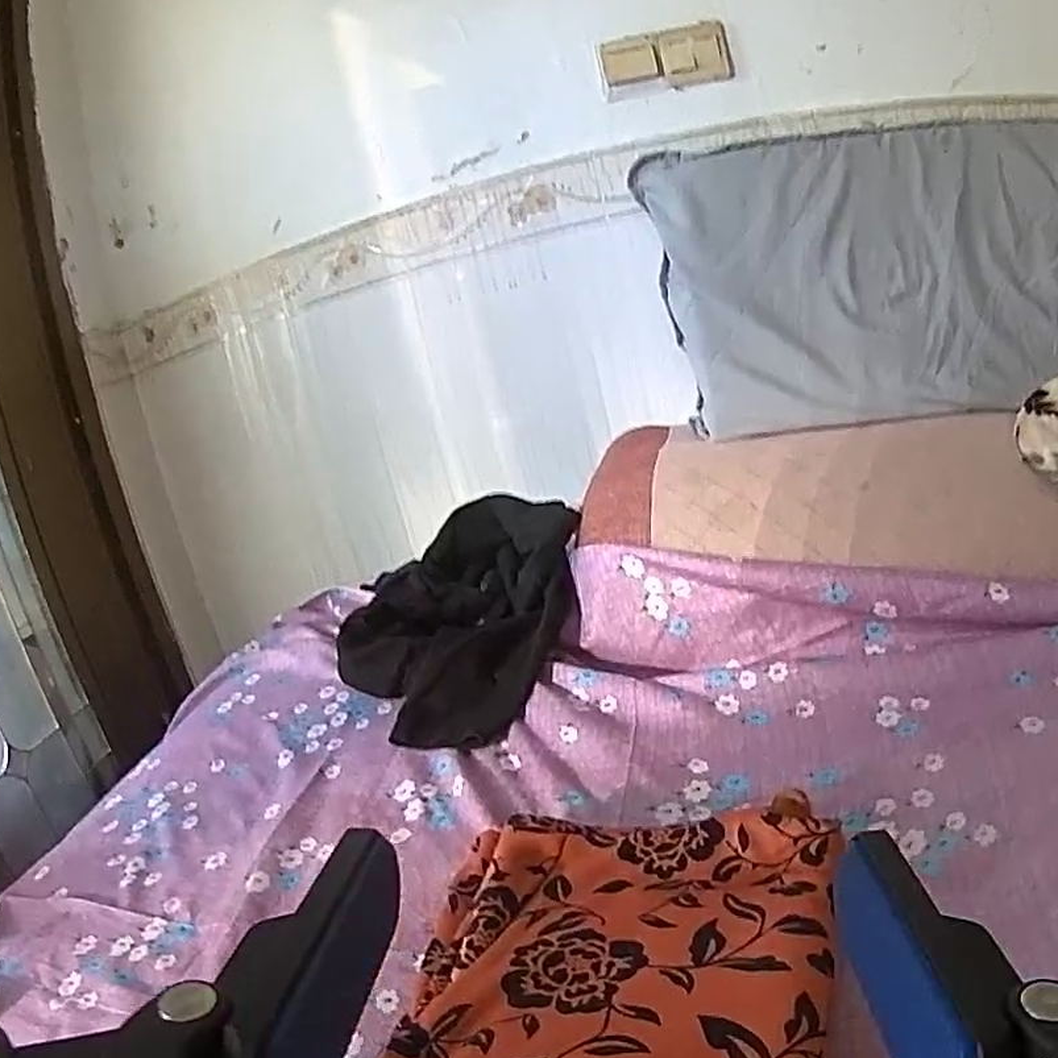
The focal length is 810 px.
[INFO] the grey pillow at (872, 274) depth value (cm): 84
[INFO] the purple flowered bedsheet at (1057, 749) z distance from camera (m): 0.58
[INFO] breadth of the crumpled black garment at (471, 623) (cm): 28
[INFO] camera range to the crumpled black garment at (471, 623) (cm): 92
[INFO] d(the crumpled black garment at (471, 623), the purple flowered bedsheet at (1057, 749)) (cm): 63
